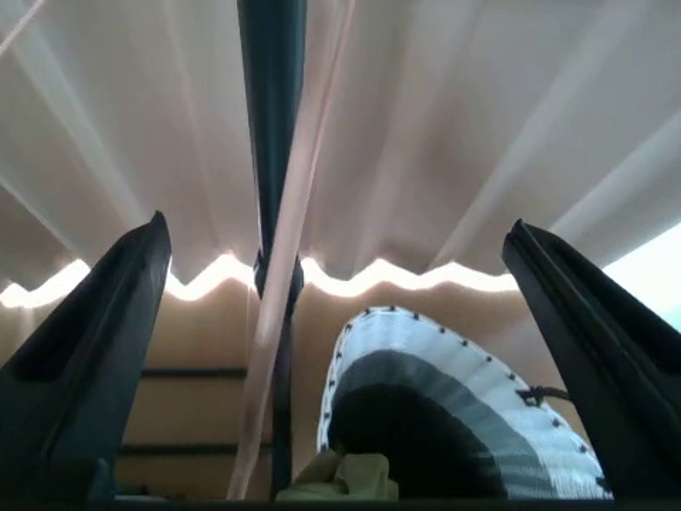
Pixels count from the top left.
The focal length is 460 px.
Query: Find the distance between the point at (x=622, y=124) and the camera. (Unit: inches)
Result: It's 28.6 inches away.
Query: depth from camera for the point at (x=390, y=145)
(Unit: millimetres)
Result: Looks like 747 millimetres.
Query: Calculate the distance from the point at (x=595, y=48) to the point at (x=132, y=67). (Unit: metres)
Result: My estimate is 0.569 metres.
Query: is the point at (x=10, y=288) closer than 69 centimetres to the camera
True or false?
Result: False
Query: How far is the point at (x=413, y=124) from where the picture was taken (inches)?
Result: The depth is 27.6 inches.
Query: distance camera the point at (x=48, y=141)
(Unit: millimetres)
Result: Approximately 614 millimetres.
